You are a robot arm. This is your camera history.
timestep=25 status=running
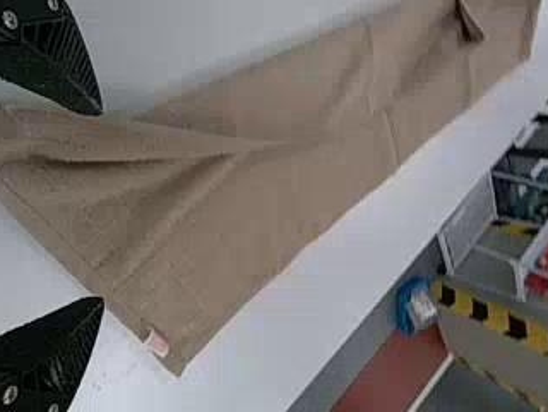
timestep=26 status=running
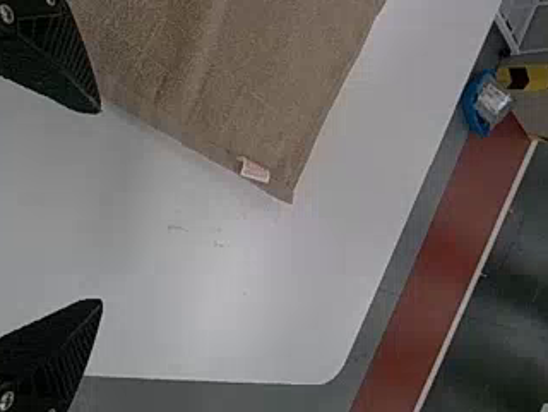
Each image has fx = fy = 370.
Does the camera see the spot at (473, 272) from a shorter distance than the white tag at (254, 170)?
no
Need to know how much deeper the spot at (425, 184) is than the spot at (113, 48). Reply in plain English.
The spot at (425, 184) is farther from the camera than the spot at (113, 48) by 179.2 cm.
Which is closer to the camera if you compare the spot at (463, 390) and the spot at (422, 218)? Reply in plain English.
When the spot at (463, 390) and the spot at (422, 218) are compared by distance to the camera, the closer is the spot at (422, 218).
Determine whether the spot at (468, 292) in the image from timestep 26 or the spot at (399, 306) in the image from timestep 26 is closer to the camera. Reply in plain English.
In the comparison between the spot at (468, 292) in the image from timestep 26 and the spot at (399, 306) in the image from timestep 26, the closer to the camera is the spot at (399, 306) in the image from timestep 26.
